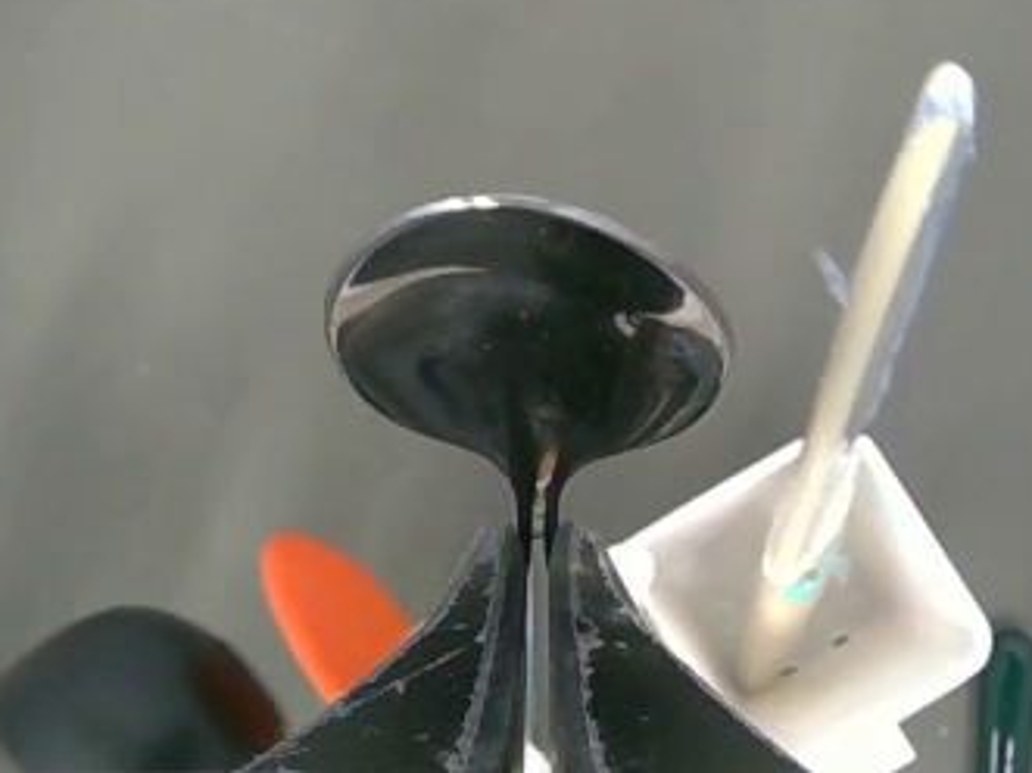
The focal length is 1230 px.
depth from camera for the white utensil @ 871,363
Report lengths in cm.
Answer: 15.9 cm.
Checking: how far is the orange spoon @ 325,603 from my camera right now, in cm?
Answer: 19.0 cm.
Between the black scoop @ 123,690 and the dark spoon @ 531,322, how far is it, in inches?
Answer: 3.6 in.
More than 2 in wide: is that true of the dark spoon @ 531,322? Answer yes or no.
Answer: No.
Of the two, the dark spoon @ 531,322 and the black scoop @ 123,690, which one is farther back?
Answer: The black scoop.
